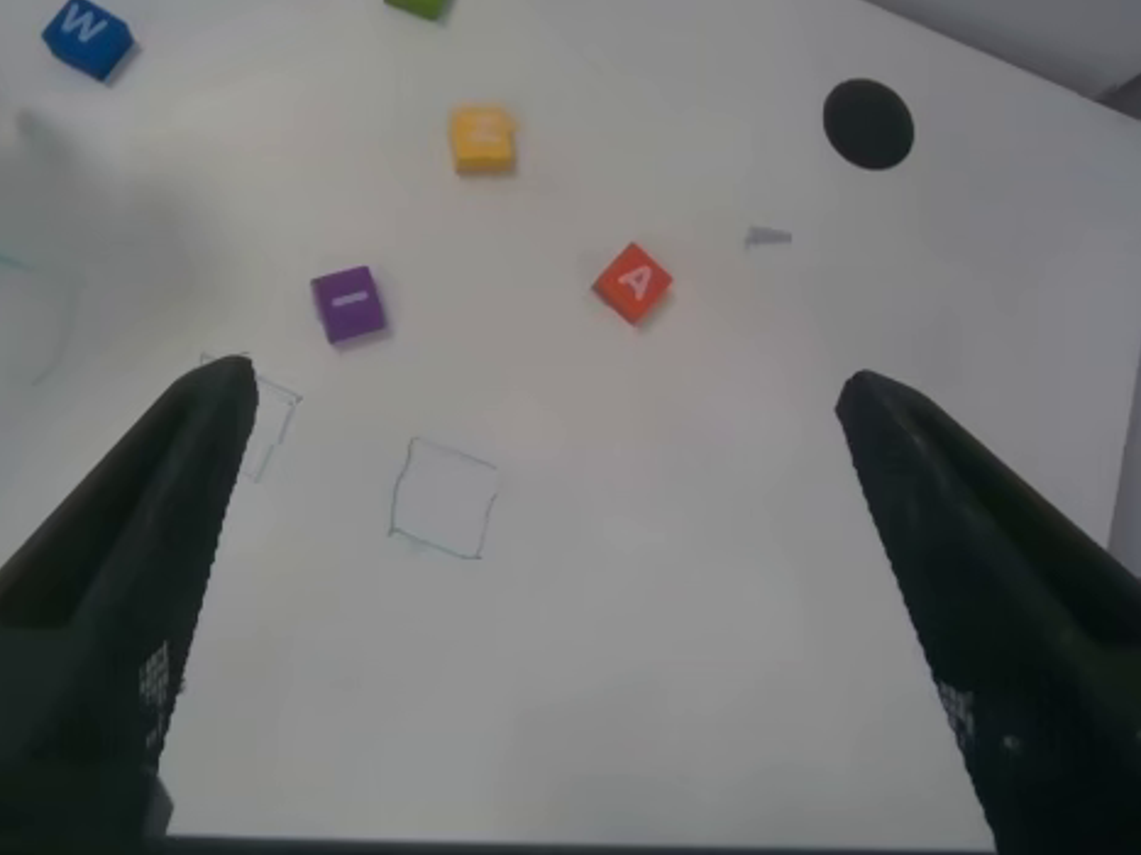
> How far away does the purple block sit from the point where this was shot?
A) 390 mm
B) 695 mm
A
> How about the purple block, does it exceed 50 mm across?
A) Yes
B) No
B
